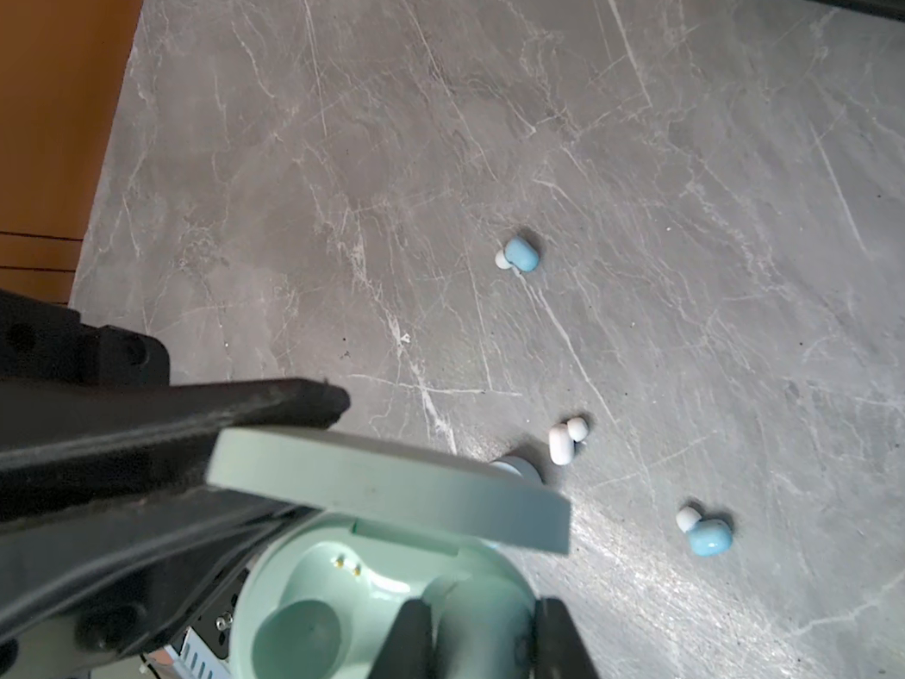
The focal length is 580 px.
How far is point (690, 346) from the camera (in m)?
0.308
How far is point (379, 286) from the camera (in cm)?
40.8
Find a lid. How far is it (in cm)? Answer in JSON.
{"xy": [389, 486], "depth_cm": 7.8}
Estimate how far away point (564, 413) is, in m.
0.341
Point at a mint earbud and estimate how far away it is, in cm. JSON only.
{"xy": [479, 677], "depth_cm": 8.3}
